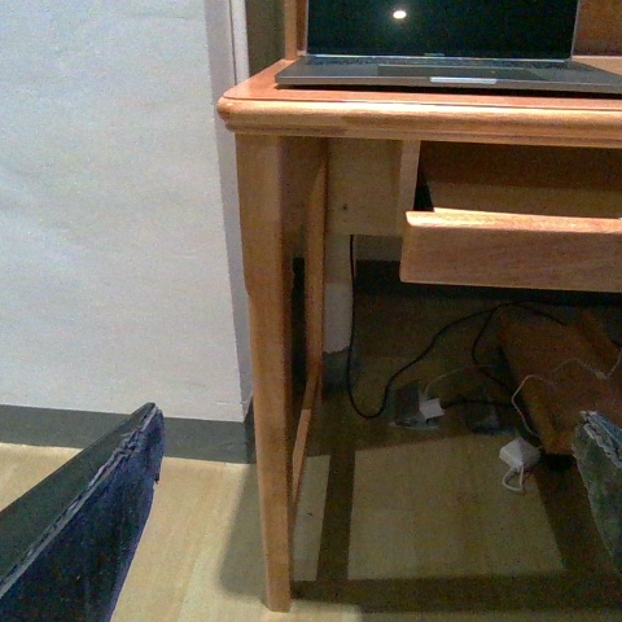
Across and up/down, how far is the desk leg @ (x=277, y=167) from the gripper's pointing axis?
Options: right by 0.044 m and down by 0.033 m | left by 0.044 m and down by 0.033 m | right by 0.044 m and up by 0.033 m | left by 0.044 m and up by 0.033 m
left by 0.044 m and down by 0.033 m

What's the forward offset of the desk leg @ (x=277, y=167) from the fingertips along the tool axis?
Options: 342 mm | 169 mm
342 mm

